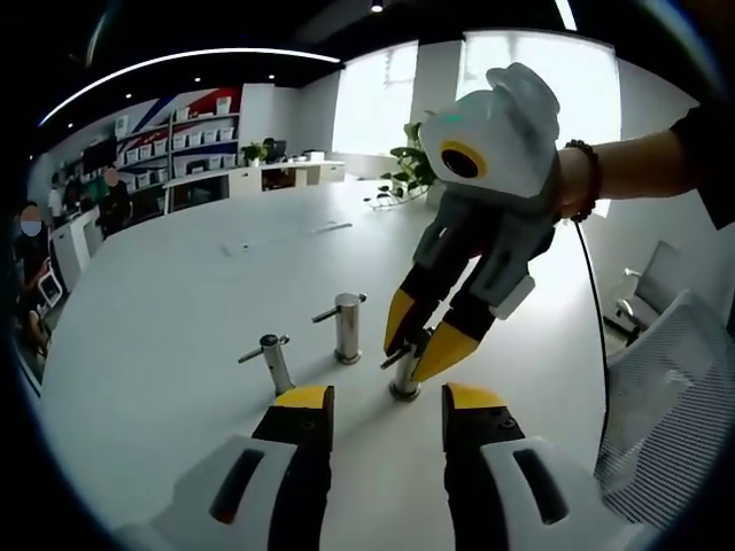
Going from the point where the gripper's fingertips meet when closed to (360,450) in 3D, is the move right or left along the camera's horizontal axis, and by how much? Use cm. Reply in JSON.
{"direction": "left", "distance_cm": 2.0}

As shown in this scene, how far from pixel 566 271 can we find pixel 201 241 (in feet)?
2.83

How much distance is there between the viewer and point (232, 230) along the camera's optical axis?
0.49 meters

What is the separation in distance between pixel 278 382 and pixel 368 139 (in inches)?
152.11

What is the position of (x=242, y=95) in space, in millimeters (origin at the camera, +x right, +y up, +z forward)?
(-2831, 3707, 3212)

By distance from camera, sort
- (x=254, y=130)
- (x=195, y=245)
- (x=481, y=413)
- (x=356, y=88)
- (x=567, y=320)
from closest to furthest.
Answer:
(x=481, y=413) → (x=567, y=320) → (x=195, y=245) → (x=356, y=88) → (x=254, y=130)

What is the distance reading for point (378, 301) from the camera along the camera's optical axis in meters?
0.30

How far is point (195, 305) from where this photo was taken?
0.24m

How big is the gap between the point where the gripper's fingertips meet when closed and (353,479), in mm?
78

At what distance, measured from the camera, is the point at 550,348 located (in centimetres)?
24.5

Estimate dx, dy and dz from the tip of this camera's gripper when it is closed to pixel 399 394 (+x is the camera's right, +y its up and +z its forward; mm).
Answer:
(10, -36, 68)

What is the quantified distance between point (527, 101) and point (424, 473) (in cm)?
22.9

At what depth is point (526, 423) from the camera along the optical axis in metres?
0.16

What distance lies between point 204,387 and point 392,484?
0.17 meters

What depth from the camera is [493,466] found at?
0.05 m

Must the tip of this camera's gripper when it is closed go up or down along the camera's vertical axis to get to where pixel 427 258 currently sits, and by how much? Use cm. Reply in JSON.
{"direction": "up", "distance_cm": 7.3}

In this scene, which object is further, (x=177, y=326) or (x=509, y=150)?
(x=177, y=326)

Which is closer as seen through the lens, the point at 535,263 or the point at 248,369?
the point at 248,369

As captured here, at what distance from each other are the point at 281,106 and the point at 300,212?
5.25 meters

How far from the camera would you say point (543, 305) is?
1.089 feet

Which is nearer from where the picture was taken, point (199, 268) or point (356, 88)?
point (199, 268)

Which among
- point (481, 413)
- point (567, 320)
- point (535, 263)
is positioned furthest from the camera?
point (535, 263)

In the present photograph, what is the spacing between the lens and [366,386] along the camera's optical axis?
0.632ft

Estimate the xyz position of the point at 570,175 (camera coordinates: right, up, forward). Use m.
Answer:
(0.124, 0.069, 0.114)

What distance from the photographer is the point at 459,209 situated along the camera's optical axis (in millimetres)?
158

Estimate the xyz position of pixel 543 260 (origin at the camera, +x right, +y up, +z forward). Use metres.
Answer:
(0.413, 0.050, 0.526)

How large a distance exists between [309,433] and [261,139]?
552.8 centimetres
